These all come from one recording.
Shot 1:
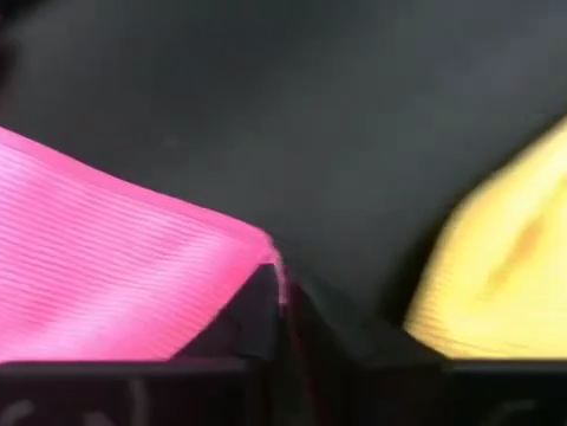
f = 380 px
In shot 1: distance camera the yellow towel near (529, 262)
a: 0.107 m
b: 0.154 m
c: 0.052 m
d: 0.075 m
a
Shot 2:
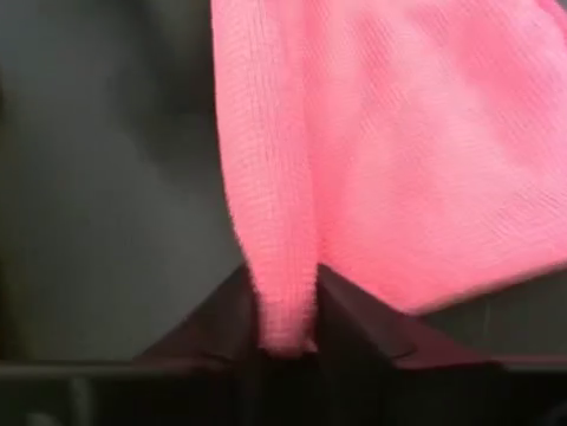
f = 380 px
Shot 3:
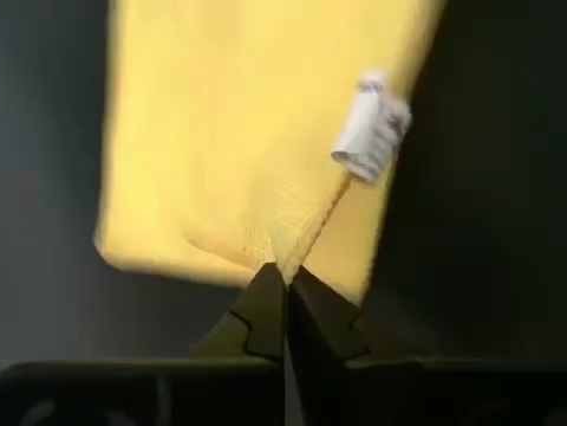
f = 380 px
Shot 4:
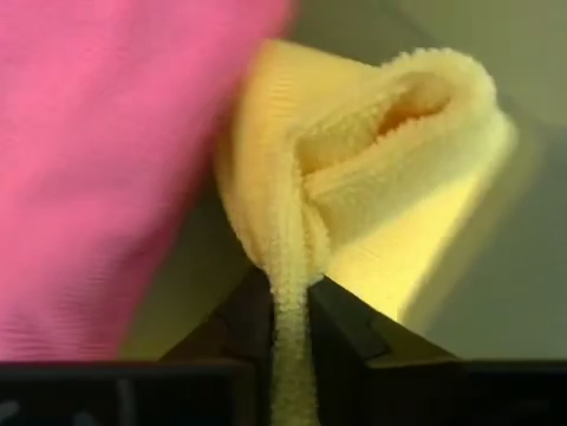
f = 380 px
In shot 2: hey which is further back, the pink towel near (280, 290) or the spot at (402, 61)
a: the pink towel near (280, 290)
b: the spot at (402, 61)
b
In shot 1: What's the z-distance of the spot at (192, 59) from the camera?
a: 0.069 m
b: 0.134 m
b
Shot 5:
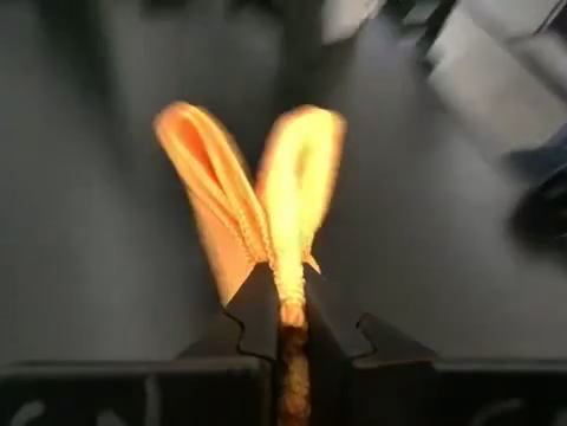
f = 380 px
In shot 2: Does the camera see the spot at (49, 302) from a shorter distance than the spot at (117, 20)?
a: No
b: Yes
b
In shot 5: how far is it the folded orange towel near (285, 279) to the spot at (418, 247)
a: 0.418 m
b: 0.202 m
b
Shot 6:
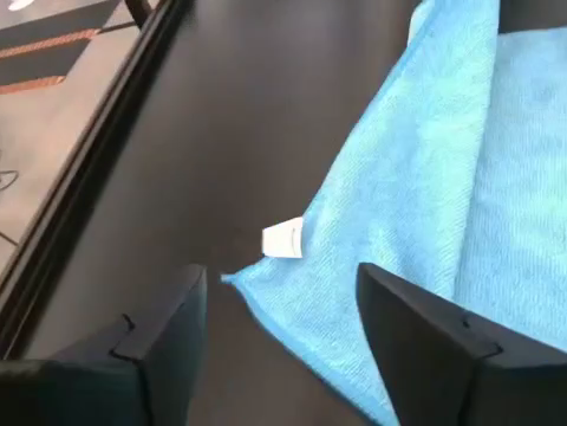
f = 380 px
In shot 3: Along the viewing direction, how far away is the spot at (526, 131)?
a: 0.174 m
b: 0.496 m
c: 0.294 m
a
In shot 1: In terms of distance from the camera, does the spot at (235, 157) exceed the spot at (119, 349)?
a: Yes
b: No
a
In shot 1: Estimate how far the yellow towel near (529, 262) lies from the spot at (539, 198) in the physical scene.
0.018 m
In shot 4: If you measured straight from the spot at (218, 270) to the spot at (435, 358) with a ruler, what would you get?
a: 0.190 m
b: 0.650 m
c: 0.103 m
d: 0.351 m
c
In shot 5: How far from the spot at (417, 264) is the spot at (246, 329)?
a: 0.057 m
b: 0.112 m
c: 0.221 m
c
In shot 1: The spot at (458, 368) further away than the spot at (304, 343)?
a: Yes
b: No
b
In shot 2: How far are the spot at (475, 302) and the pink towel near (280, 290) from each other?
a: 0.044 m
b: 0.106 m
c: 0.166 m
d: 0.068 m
d
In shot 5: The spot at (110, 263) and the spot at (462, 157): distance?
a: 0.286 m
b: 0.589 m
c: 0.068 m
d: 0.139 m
a
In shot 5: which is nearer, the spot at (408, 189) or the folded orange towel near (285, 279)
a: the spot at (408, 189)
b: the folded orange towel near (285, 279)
b
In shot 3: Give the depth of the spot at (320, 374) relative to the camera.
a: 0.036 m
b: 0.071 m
b
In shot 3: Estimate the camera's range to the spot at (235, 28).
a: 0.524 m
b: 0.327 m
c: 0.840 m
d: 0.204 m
d
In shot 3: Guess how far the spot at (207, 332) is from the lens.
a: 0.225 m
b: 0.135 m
a
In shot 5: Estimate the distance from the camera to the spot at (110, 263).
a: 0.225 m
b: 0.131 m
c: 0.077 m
a
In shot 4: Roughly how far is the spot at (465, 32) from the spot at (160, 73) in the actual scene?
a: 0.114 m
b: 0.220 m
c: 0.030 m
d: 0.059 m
a
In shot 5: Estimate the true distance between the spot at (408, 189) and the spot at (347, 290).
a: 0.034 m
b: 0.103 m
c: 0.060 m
b
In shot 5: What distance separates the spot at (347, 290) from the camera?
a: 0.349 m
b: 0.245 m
b
